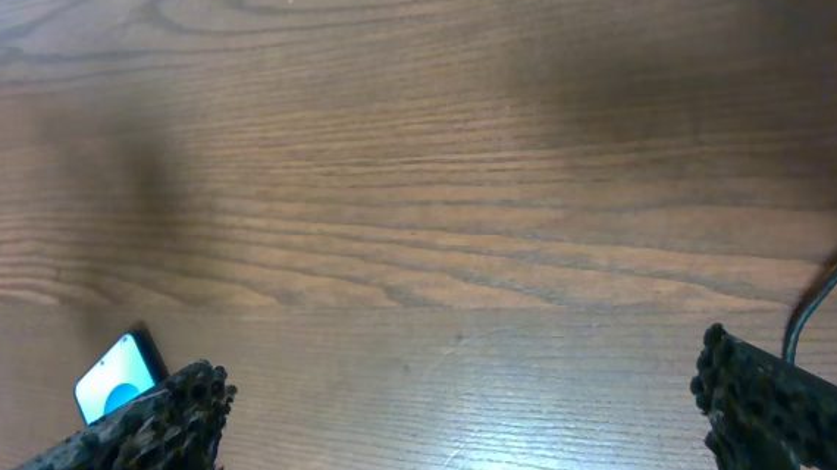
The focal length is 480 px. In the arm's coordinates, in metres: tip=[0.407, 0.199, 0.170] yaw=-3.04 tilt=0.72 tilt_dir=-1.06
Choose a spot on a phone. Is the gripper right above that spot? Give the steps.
Phone: at (128, 370)
Going straight down, the gripper lands at: (551, 349)
Offset right in the image: about -0.299 m
Offset up in the image: about -0.022 m
Image right, in the arm's axes = (cos(yaw), sin(yaw)) = (cos(-3.04), sin(-3.04)) = (-0.995, -0.101)
Image up, in the arm's axes = (-sin(yaw), cos(yaw)) = (0.101, -0.995)
Move = offset right * image right + offset up * image up = -0.299 * (-0.995, -0.101) + (-0.022) * (0.101, -0.995) = (0.295, 0.052) m
Goal = tip + move = (0.407, 0.199) + (0.295, 0.052) = (0.702, 0.251) m
Distance to move = sqrt(0.295^2 + 0.052^2) = 0.300 m
Lined up (within 0.02 m)? 0.300 >= 0.02, so no
